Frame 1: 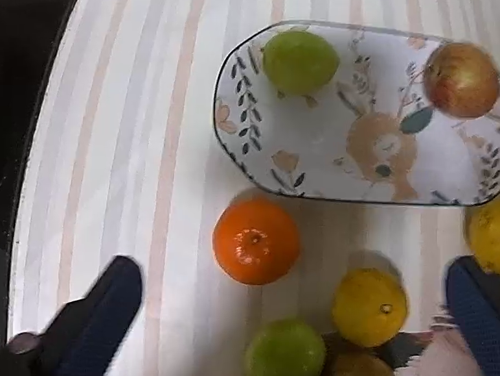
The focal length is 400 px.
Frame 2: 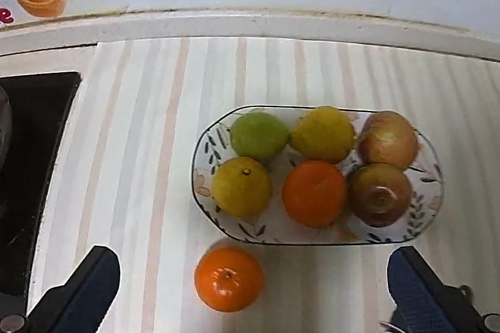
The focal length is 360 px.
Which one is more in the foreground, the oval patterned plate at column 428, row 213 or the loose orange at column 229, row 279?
the loose orange
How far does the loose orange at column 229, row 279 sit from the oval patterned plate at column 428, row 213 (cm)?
22.3cm
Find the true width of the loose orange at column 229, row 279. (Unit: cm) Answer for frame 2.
6.3cm
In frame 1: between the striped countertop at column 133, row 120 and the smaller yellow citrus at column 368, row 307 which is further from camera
the striped countertop
